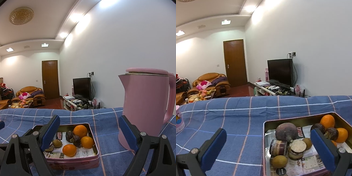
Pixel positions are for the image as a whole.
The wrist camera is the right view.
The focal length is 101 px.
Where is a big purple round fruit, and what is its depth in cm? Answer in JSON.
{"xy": [286, 132], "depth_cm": 20.1}
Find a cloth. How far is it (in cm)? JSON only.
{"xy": [238, 116], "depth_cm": 30.6}
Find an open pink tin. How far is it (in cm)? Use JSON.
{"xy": [297, 119], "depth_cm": 24.0}
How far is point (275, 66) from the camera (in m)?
1.822
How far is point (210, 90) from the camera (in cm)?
210.7
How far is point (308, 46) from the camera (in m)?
1.188
